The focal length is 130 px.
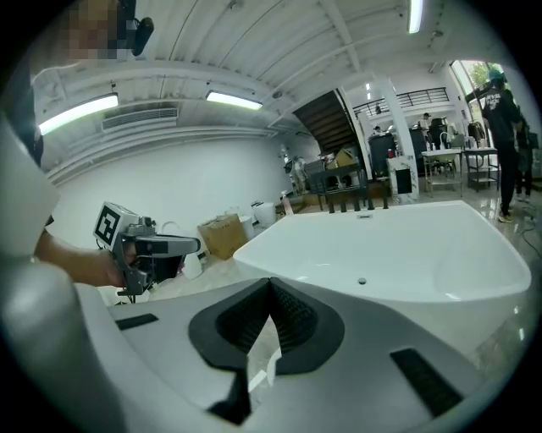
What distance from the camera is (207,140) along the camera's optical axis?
283.6 centimetres

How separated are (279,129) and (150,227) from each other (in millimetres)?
4957

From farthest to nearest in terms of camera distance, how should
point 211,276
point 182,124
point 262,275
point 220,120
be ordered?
point 220,120 > point 182,124 > point 211,276 > point 262,275

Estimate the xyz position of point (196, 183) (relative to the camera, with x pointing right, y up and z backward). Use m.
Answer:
(-1.645, 0.747, -2.693)

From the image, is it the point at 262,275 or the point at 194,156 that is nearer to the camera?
the point at 262,275

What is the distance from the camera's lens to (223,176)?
3182mm

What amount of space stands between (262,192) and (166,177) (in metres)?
2.69

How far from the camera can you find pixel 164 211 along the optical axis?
7.174ft

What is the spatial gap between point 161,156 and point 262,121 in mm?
2965

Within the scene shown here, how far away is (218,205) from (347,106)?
4.10 m

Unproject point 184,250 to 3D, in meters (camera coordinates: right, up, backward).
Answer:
(-0.133, -0.055, -0.178)

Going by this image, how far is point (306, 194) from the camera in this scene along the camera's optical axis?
3805 mm

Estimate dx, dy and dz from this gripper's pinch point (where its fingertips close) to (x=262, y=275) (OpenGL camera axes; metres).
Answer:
(-0.027, -0.277, -0.570)

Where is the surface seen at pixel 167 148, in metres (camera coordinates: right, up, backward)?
(-2.208, 1.488, -2.181)

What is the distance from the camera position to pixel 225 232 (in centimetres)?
222.8

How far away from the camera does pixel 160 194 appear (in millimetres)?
2135

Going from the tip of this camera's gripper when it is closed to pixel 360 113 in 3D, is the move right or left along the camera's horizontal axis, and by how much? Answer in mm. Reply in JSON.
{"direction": "right", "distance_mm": 2594}

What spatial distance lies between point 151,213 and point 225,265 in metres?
1.81

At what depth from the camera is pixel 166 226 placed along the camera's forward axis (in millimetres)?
2062

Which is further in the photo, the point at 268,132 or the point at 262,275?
the point at 268,132

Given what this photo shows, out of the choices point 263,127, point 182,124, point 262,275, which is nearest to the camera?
point 262,275

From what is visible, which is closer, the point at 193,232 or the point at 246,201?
the point at 193,232

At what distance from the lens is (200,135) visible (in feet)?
8.51

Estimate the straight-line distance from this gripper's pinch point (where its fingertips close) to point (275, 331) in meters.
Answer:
1.02

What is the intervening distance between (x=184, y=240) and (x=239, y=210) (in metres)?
3.14

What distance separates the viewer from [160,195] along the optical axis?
84.00 inches

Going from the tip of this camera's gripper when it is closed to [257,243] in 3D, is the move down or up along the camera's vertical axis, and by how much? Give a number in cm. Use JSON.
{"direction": "down", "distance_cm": 16.0}
